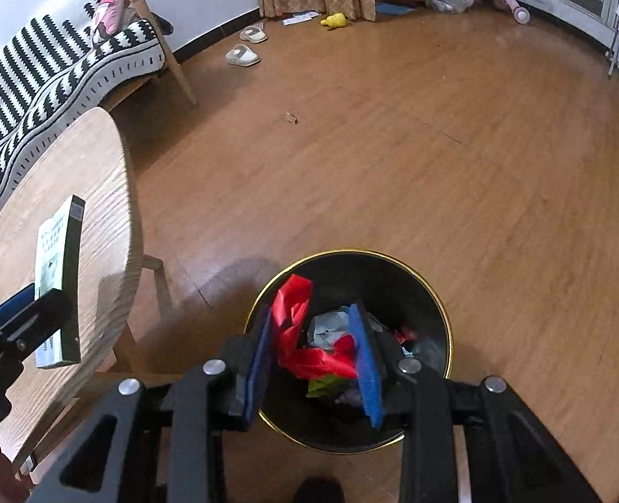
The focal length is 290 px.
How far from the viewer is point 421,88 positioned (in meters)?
0.864

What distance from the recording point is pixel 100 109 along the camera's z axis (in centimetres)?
35.5

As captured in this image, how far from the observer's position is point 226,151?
87.7 centimetres

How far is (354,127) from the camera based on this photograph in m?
0.814

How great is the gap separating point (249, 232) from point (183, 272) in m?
0.206

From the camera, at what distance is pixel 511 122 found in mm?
725

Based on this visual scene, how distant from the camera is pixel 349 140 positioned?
790mm

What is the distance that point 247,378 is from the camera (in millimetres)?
78

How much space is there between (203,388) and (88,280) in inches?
7.28

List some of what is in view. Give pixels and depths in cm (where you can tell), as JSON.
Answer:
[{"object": "crumpled red wrapper", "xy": [314, 362]}, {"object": "yellow toy", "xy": [334, 20], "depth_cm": 120.6}]

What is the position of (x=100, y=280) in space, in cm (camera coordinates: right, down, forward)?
(-15.9, 2.3, 17.6)

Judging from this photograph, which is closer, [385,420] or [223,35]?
[385,420]

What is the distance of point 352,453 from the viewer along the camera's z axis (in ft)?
0.815

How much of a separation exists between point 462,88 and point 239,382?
1.162 metres

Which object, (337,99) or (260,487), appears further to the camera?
(337,99)

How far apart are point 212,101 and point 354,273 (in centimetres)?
106.1

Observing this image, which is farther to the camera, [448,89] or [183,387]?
[448,89]

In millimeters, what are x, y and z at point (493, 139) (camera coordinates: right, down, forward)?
(569, -342, 703)
